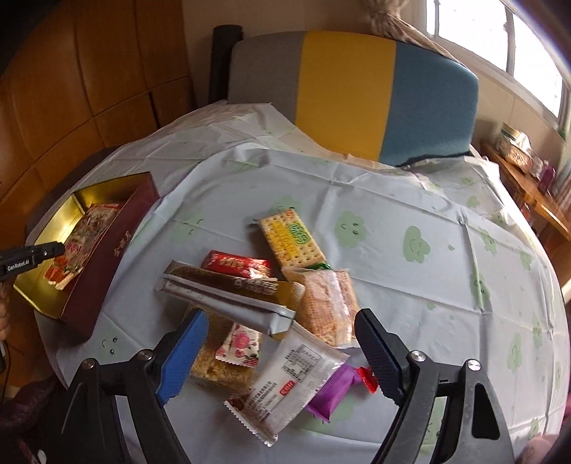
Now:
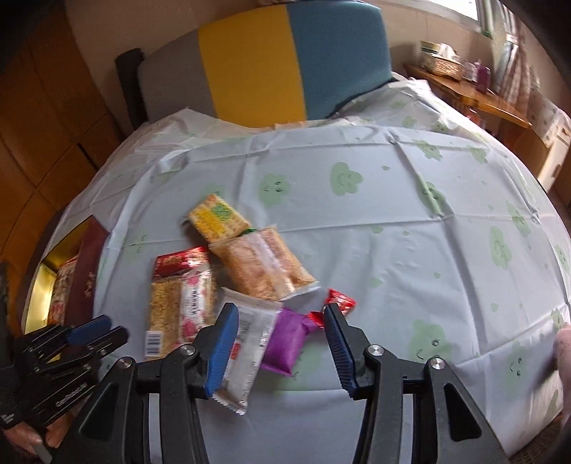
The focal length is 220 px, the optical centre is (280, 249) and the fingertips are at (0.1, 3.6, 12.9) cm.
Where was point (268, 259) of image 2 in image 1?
[339, 304]
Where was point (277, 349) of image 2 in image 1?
[327, 396]
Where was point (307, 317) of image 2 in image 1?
[357, 371]
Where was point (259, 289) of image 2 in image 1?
[324, 331]
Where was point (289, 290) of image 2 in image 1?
[346, 339]
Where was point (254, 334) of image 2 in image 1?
[314, 378]
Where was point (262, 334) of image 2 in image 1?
[321, 380]
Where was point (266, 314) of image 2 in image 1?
[330, 362]
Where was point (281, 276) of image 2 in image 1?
[345, 325]
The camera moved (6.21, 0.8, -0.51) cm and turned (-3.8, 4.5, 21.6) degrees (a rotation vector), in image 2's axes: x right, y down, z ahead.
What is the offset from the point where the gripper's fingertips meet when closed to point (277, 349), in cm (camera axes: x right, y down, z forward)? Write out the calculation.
In image 1: (327, 396)
Lens distortion: too large to triangulate
Depth by eye ≈ 15.1 cm
Right of the camera ≈ -0.2 cm
Down from the camera ≈ 7.5 cm
From the fingertips = (right, down, depth) - fingertips = (-0.2, 7.5, 15.1) - (0.1, 3.6, 12.9) = (-0.3, 3.9, 2.2) cm
Would closing now pinch that exact spot? no
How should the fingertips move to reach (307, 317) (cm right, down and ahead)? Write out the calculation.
In image 1: (357, 371)
Lens distortion: too large to triangulate
Depth by eye ≈ 17.4 cm
Right of the camera ≈ 2.2 cm
Down from the camera ≈ 5.6 cm
From the fingertips = (right, down, depth) - fingertips = (2.2, 5.6, 17.4) - (0.1, 3.6, 12.9) = (2.1, 2.0, 4.5) cm
Would closing now pinch that exact spot? no
